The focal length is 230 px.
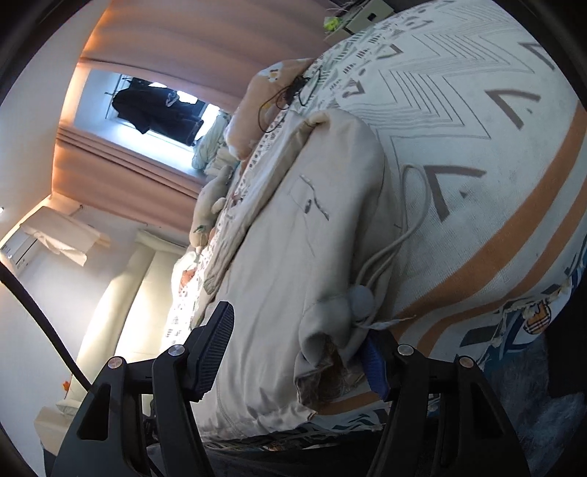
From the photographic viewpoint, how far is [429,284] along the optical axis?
10.4cm

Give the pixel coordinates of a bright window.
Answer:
(174, 150)

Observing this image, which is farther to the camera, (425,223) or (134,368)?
(425,223)

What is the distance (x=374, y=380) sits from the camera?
0.244 ft

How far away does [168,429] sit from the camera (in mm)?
40

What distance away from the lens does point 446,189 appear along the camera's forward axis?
0.358ft

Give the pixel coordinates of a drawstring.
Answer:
[411, 212]

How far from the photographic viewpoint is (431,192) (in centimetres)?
11.7

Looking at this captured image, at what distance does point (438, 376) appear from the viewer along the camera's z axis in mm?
62

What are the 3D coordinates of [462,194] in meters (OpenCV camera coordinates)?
(0.094, -0.030, 0.100)

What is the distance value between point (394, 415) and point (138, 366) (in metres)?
0.089

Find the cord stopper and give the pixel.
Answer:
[361, 298]

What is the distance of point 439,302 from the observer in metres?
0.098

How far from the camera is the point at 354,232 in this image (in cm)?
11.1

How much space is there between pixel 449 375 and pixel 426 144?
5.65 inches

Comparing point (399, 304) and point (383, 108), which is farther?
point (383, 108)

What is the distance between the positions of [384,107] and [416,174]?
0.355ft

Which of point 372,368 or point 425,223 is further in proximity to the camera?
point 425,223

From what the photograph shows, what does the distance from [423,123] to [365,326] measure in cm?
15.5

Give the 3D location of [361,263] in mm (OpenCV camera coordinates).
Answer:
(35, 7, 113)
